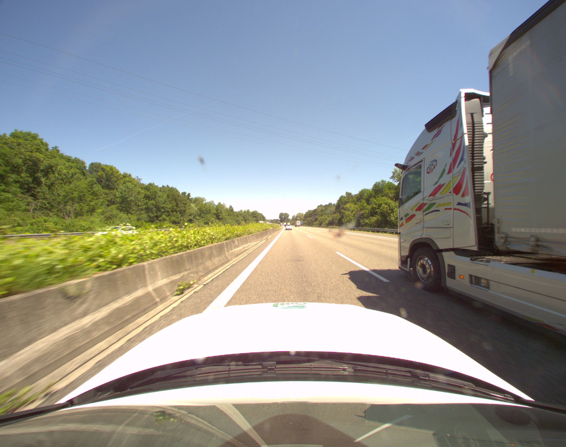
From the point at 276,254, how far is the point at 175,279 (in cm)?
637

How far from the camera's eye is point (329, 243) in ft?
55.3

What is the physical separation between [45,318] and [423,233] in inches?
254

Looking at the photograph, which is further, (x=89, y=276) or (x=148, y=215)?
(x=148, y=215)

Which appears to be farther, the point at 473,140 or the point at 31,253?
the point at 473,140

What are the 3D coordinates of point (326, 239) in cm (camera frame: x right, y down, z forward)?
(376, 165, 2006)

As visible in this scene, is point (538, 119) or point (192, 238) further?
point (192, 238)

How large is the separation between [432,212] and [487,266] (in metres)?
1.50

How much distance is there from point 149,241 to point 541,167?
6.73 meters

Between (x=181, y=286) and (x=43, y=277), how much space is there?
2425 millimetres

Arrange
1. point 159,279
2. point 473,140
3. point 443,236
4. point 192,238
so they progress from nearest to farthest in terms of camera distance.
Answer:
point 473,140, point 443,236, point 159,279, point 192,238

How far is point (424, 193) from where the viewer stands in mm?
4764

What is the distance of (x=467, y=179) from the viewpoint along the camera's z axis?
3598mm

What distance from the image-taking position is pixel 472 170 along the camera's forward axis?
3.50 metres

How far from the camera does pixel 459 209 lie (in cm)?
378

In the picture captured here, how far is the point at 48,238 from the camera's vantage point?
69.4ft

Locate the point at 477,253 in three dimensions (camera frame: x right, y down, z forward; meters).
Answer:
(3.05, 0.49, 3.38)

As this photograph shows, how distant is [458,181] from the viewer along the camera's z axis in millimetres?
3771

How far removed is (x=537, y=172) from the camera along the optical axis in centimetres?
285

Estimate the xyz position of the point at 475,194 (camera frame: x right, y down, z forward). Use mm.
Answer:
(3045, -445, 3427)

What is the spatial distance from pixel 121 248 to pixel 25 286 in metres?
1.67

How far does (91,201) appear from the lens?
36.0 metres

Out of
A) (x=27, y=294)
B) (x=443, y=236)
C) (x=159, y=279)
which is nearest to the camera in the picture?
(x=27, y=294)
